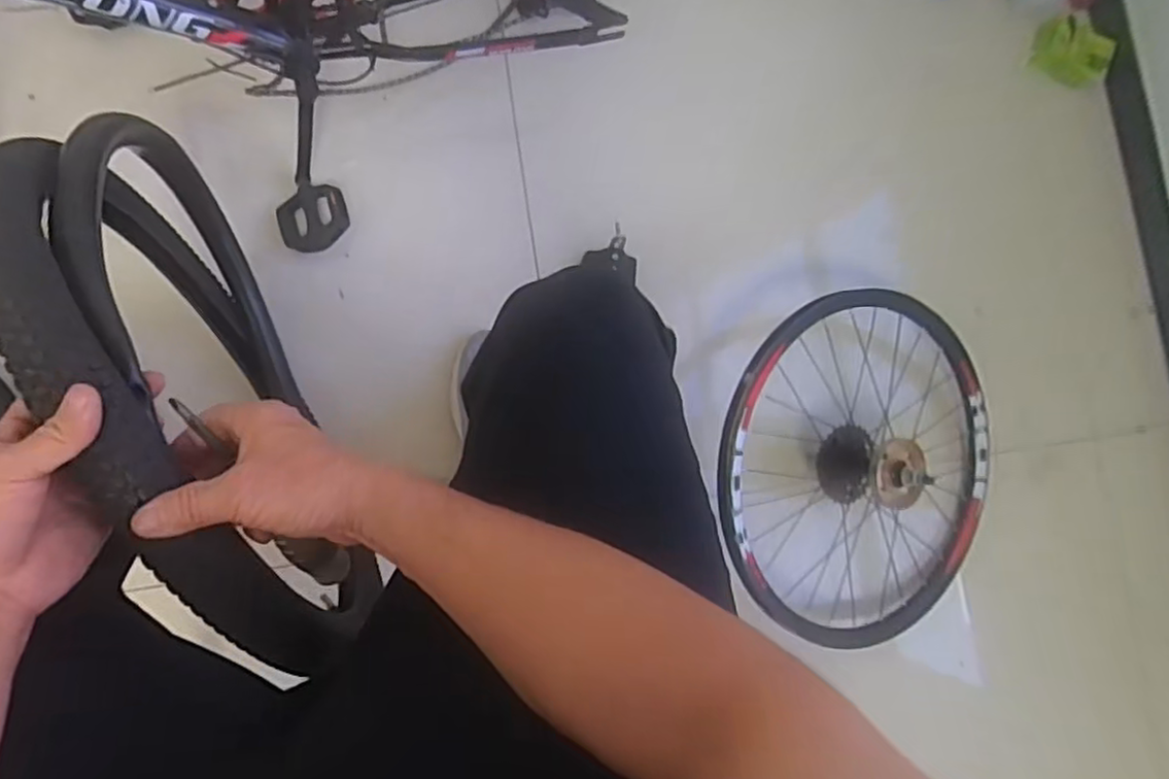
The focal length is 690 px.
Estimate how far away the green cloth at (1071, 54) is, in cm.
98.2
